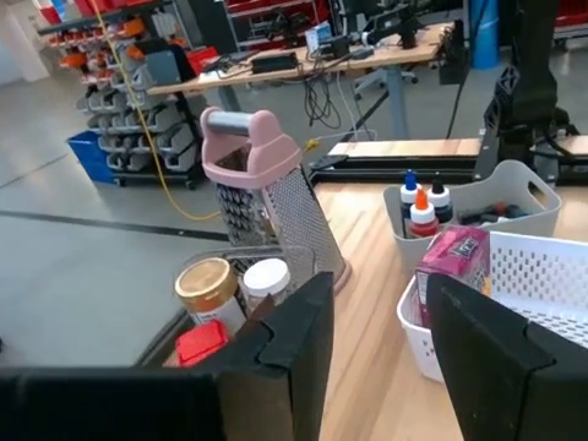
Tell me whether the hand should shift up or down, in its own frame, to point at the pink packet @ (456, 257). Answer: down
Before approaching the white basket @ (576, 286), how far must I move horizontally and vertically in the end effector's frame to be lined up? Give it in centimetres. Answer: 22.3 right, 14.0 down
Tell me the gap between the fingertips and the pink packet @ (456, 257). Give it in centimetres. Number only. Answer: 23.1
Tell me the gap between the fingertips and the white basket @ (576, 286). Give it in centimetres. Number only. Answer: 36.9
